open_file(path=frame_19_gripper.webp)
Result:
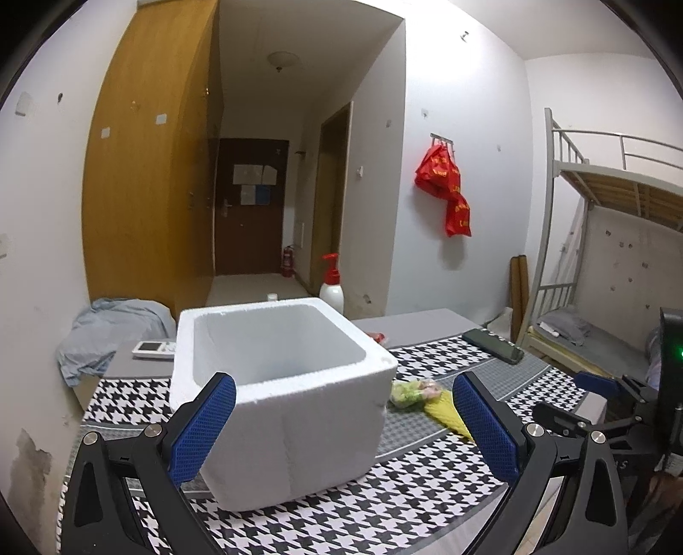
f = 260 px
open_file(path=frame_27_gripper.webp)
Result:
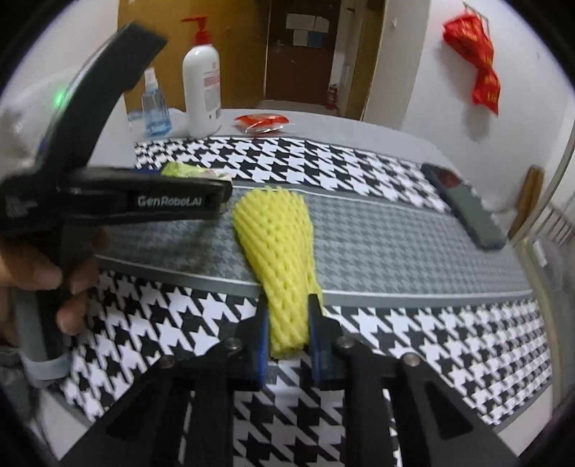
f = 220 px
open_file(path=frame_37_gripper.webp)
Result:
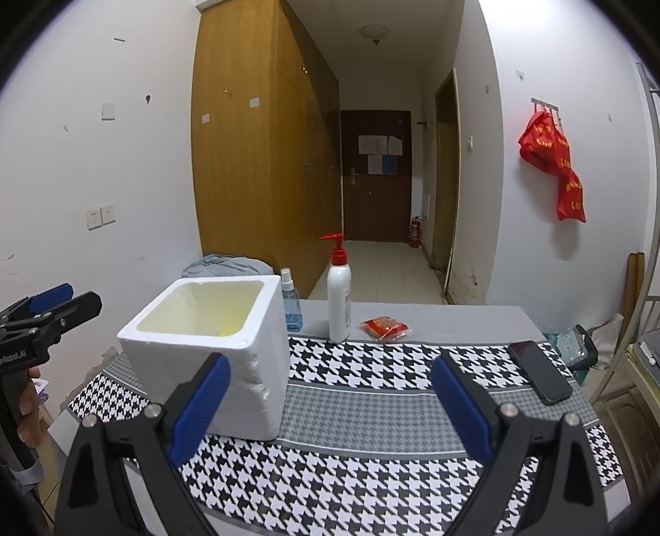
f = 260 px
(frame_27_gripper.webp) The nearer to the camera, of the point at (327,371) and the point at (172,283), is the point at (327,371).
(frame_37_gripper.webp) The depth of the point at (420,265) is 2.99 m.
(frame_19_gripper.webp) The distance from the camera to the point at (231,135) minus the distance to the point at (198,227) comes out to 0.91 m.
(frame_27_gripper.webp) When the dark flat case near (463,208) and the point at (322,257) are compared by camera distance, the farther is the dark flat case near (463,208).
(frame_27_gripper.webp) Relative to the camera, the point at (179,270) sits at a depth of 0.14 m.
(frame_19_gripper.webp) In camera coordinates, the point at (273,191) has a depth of 3.57 m.
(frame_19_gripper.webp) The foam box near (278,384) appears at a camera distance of 0.17 m.
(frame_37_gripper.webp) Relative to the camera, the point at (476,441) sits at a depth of 0.06 m.
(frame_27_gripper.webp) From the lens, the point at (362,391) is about 0.05 m away.
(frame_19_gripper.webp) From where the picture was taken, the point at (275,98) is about 2.76 m away.
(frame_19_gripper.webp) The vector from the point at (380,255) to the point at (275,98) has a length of 2.92 m.
